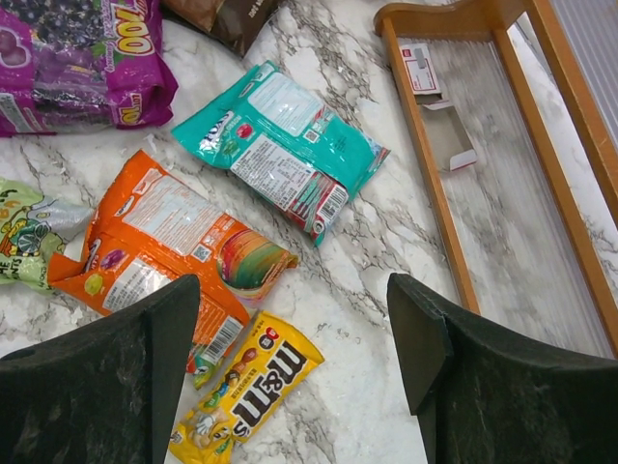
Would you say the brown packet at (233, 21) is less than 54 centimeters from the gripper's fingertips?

yep

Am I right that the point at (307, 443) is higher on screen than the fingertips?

nope

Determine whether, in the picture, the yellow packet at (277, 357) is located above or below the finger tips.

below

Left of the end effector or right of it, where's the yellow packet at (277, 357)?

left

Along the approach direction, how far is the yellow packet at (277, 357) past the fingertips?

3.5 centimeters

